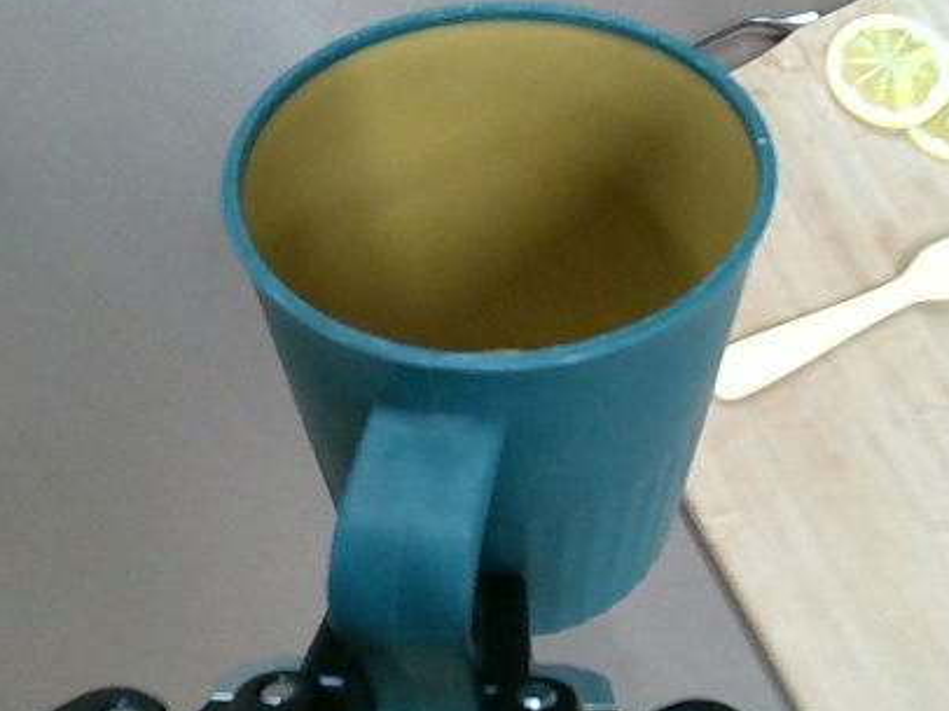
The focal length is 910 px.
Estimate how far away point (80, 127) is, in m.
0.432
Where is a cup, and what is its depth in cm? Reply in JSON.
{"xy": [499, 209], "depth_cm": 18.1}
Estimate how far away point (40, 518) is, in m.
0.394
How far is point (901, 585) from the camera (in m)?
0.387
